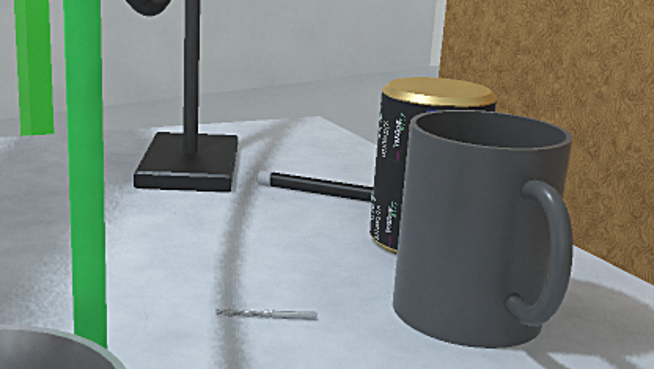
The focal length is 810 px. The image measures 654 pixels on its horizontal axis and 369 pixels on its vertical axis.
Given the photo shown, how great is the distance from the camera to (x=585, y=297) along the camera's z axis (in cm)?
50.7

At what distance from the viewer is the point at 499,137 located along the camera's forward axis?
1.581 ft

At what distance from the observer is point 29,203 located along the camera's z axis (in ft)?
1.938

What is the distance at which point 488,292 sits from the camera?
0.427 meters

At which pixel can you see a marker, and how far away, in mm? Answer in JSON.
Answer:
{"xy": [315, 186], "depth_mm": 650}

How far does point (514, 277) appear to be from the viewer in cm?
42.7

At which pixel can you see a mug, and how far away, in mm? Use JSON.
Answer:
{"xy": [483, 228], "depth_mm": 417}
